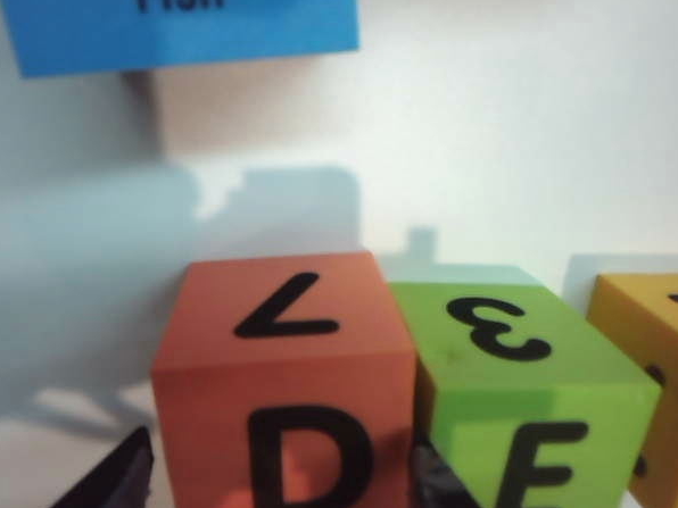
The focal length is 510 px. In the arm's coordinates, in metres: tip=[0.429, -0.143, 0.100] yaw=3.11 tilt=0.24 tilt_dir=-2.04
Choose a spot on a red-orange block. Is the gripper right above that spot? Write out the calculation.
Red-orange block: at (286, 390)
Spot straight below the gripper: (278, 430)
Offset right in the picture ≈ 0.001 m
Offset up in the picture ≈ 0.009 m
Picture right, in the arm's axes = (cos(yaw), sin(yaw)) = (cos(3.11), sin(3.11)) = (-1.000, 0.032)
Picture up, in the arm's axes = (-sin(yaw), cos(yaw)) = (-0.032, -1.000)
Move = offset right × picture right + offset up × picture up = 0.001 × (-1.000, 0.032) + 0.009 × (-0.032, -1.000) = (-0.001, -0.009) m
New position = tip + move = (0.429, -0.143) + (-0.001, -0.009) = (0.428, -0.152) m
Length of the move = √((-0.001)² + (-0.009)²) = 0.009 m
Lined up (within 0.02 m)? 0.009 < 0.02, so yes
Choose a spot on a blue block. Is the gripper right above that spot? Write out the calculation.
Blue block: at (178, 14)
Spot straight below the gripper: (278, 430)
Offset right in the picture ≈ -0.014 m
Offset up in the picture ≈ 0.074 m
Picture right, in the arm's axes = (cos(yaw), sin(yaw)) = (cos(3.11), sin(3.11)) = (-1.000, 0.032)
Picture up, in the arm's axes = (-sin(yaw), cos(yaw)) = (-0.032, -1.000)
Move = offset right × picture right + offset up × picture up = -0.014 × (-1.000, 0.032) + 0.074 × (-0.032, -1.000) = (0.012, -0.074) m
New position = tip + move = (0.429, -0.143) + (0.012, -0.074) = (0.441, -0.217) m
Length of the move = √(0.012² + (-0.074)²) = 0.075 m
Lined up (within 0.02 m)? 0.075 ≥ 0.02, so no
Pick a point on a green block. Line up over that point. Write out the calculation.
Green block: at (523, 390)
Spot straight below the gripper: (278, 430)
Offset right in the picture ≈ 0.050 m
Offset up in the picture ≈ 0.006 m
Picture right, in the arm's axes = (cos(yaw), sin(yaw)) = (cos(3.11), sin(3.11)) = (-1.000, 0.032)
Picture up, in the arm's axes = (-sin(yaw), cos(yaw)) = (-0.032, -1.000)
Move = offset right × picture right + offset up × picture up = 0.050 × (-1.000, 0.032) + 0.006 × (-0.032, -1.000) = (-0.050, -0.004) m
New position = tip + move = (0.429, -0.143) + (-0.050, -0.004) = (0.379, -0.147) m
Length of the move = √((-0.050)² + (-0.004)²) = 0.050 m
Lined up before the move (within 0.02 m)? 0.050 ≥ 0.02, so no
